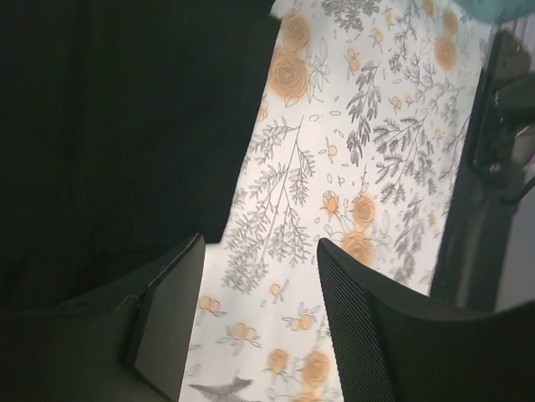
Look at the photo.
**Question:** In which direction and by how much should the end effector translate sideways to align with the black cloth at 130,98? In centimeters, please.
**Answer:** 8.5 cm left

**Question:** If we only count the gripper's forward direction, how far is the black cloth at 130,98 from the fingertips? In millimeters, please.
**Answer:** 108 mm

